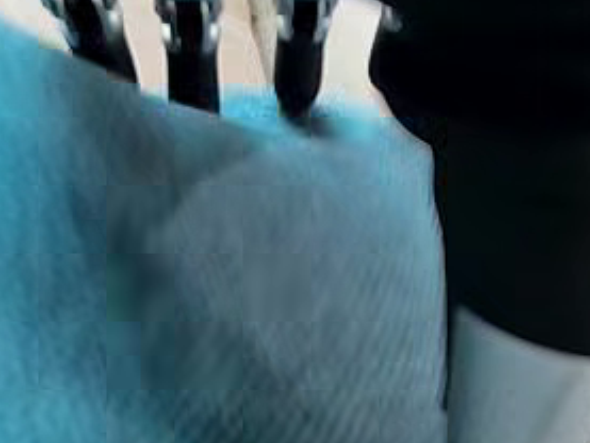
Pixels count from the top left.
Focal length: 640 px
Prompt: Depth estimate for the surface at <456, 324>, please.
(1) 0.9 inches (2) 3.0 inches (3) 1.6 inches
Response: (2)

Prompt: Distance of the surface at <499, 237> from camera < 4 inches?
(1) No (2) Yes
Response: (2)

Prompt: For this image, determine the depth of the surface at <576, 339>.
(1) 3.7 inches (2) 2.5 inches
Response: (2)

